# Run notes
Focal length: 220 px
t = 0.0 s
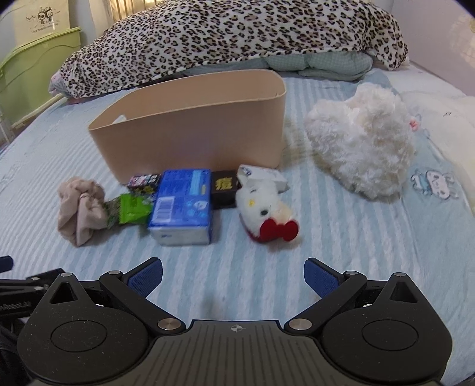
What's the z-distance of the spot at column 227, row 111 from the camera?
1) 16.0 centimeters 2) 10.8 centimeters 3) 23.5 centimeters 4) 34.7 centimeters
3
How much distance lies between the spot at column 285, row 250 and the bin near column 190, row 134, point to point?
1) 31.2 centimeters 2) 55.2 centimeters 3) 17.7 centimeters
3
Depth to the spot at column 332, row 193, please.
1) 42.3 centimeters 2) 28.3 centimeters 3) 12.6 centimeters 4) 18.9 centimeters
2
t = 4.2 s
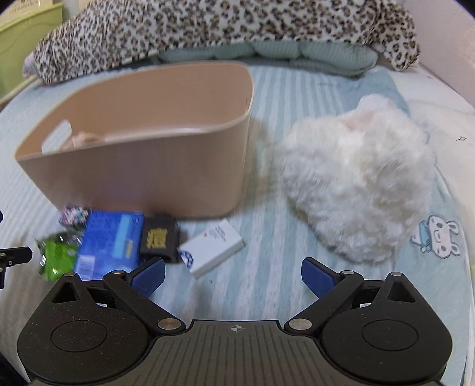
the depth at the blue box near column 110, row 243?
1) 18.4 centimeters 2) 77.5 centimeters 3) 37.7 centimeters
1
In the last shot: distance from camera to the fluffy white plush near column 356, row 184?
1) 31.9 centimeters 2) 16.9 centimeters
2
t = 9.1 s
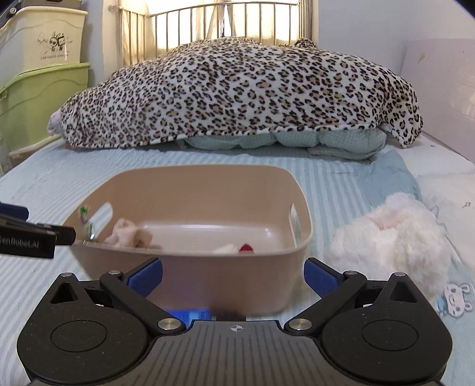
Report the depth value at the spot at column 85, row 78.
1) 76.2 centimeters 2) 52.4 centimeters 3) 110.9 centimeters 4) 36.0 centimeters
3
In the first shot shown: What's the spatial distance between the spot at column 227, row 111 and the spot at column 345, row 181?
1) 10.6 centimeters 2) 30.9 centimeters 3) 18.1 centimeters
3
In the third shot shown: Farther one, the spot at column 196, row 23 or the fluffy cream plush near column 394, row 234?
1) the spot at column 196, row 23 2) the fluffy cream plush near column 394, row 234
1
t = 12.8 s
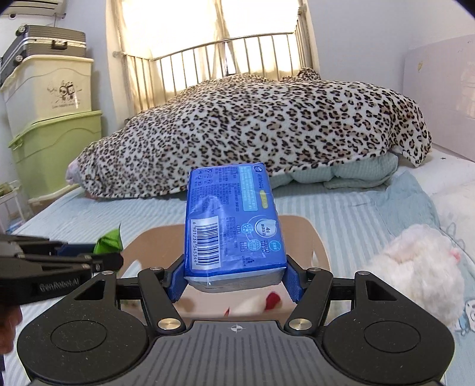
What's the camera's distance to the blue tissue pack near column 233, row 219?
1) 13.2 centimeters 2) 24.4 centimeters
1
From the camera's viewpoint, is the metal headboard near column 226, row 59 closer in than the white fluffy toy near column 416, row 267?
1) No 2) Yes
1
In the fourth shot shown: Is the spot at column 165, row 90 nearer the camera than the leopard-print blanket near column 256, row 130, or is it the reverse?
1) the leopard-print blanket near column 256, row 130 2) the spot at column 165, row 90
1
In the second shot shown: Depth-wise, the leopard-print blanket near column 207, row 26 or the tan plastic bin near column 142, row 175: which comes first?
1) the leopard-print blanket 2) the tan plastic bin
2
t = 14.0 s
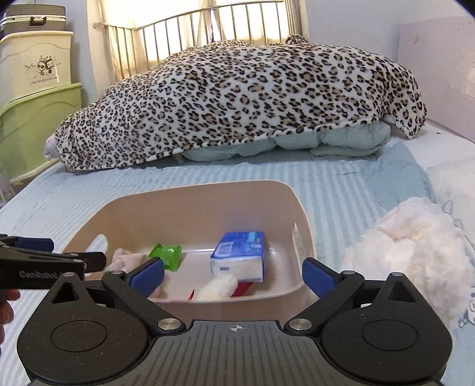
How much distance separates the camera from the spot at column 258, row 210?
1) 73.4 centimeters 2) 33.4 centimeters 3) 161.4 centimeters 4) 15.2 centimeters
2
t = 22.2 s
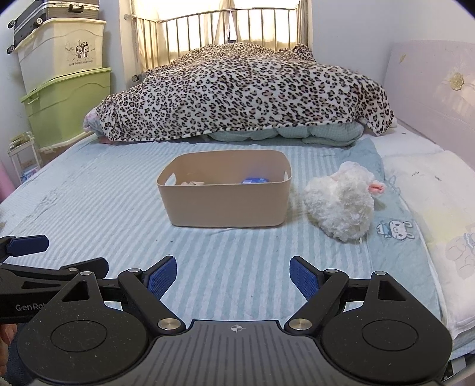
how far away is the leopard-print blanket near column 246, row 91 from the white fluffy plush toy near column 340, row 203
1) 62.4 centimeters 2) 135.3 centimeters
1
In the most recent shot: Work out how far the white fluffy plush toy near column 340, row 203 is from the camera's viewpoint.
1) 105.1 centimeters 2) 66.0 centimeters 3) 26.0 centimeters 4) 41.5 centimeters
4
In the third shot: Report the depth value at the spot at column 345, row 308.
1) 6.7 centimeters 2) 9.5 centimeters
1
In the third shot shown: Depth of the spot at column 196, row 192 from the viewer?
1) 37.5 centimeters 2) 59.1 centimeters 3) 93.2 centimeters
1
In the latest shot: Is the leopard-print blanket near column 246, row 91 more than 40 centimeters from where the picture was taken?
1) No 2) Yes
2
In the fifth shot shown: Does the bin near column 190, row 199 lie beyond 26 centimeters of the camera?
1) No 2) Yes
2
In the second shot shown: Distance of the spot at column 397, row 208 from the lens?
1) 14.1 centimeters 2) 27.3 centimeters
1
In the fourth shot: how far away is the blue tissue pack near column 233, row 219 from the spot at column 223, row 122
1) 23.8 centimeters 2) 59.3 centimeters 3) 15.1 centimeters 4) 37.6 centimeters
2
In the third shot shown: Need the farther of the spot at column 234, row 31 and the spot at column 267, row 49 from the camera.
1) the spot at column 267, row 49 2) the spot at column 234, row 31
2
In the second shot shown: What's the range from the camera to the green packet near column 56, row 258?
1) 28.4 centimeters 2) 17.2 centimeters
2
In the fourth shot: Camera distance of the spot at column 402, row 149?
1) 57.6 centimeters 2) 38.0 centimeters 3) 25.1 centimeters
1
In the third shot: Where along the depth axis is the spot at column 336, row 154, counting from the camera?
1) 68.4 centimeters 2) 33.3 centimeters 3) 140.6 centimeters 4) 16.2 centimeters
1
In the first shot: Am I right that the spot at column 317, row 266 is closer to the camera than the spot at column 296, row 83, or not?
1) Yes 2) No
1
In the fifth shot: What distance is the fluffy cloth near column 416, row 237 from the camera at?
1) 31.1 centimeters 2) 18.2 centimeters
2
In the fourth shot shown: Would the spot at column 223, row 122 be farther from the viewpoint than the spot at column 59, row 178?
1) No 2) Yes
1
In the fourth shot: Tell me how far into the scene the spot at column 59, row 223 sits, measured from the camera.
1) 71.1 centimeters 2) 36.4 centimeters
1
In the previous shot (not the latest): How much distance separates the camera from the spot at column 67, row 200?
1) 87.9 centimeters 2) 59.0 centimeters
2
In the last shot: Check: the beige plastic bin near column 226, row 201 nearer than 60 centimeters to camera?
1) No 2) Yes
2
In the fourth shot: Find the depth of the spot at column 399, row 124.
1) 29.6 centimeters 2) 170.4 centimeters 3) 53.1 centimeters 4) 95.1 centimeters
3
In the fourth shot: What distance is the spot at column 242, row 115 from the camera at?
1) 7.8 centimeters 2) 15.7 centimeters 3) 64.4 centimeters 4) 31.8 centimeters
3
